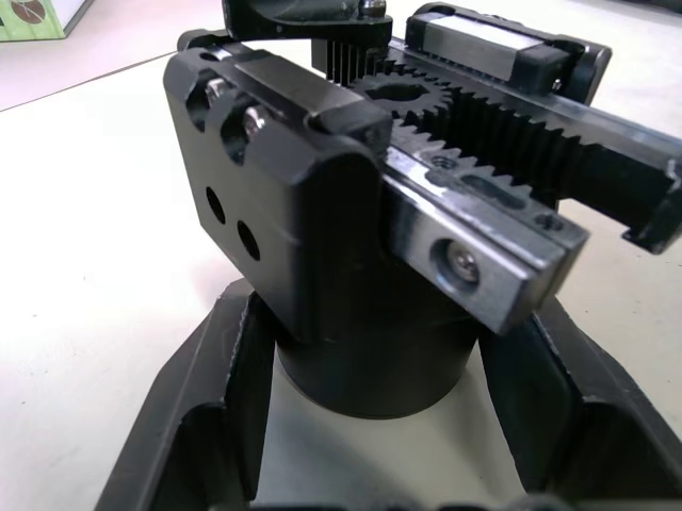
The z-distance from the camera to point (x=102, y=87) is 8.7 in.
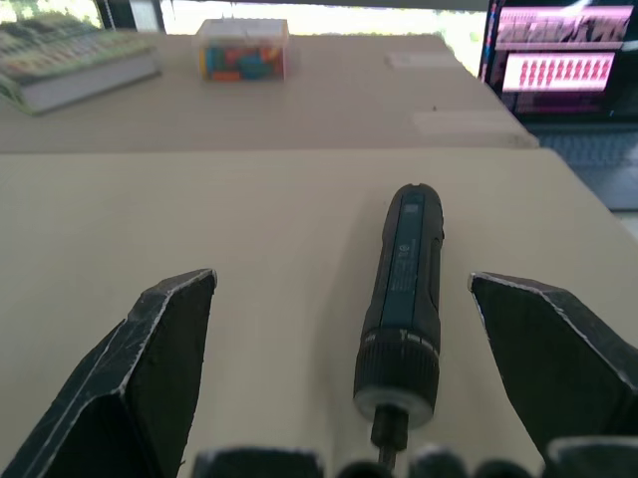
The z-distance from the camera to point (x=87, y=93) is 17.9 in.
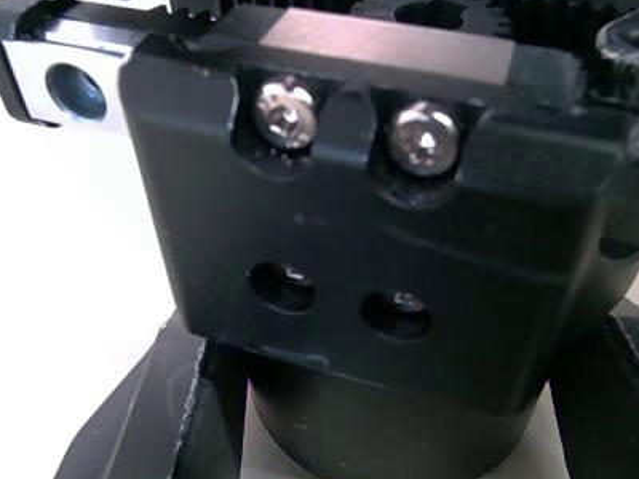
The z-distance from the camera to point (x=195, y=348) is 2.7 in.
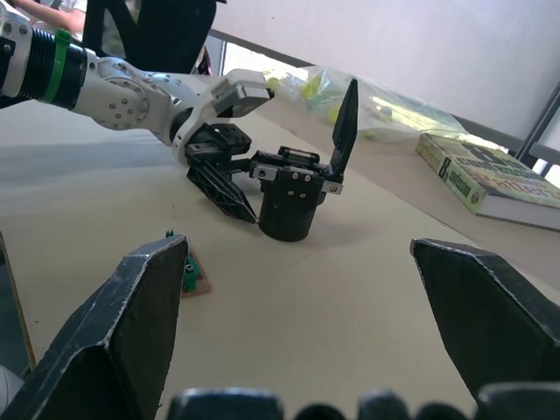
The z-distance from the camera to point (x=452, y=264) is 3.3 in.
